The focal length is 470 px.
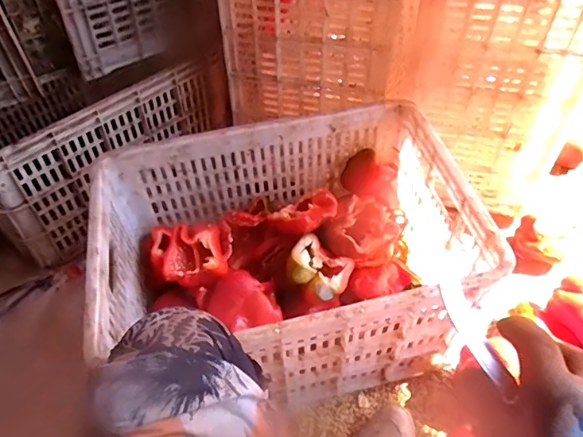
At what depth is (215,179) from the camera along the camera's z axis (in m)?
0.812

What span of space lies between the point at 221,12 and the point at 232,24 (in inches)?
1.03

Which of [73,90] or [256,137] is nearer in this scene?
[256,137]

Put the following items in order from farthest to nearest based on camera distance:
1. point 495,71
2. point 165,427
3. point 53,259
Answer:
point 53,259
point 495,71
point 165,427

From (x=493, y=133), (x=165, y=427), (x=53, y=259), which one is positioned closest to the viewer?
(x=165, y=427)

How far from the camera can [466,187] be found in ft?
2.117

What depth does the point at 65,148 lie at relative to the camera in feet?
2.662

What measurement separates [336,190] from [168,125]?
36.4 cm

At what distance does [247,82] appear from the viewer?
2.884 ft

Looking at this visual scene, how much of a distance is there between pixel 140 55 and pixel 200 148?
262mm

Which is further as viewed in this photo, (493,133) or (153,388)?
(493,133)

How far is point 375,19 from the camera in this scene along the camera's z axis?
722 mm

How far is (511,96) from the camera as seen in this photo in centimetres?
81.1

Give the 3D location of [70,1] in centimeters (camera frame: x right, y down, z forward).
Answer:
(-34.1, -33.4, 73.1)

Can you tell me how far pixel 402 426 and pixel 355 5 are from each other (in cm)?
63.2

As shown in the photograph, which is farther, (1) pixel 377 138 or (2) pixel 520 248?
(2) pixel 520 248

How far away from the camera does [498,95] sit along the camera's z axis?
813 millimetres

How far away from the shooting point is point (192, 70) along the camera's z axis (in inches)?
36.19

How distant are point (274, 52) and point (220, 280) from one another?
0.407m

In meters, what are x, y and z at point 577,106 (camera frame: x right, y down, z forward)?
(0.472, -0.185, 0.786)

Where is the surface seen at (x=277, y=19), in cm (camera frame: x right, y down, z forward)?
(-2.3, -31.7, 75.5)

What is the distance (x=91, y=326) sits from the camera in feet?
1.774

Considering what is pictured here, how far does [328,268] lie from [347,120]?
0.802ft
